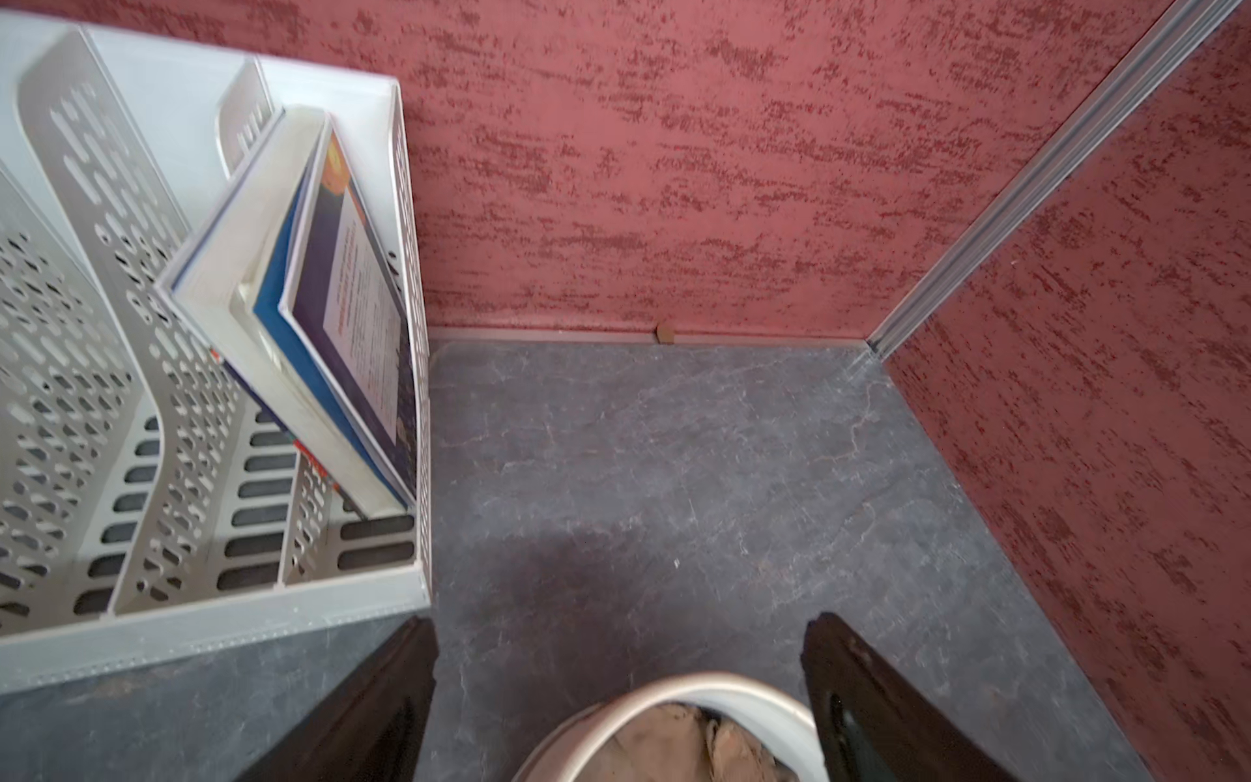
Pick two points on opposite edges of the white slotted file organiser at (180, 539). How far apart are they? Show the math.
True size ~ 36.4 cm
Edge pixels: (215, 49), (215, 648)
Size in pixels = 648 - 49 = 599 px
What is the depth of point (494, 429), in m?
0.479
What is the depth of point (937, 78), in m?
0.453
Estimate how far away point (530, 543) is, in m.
0.419
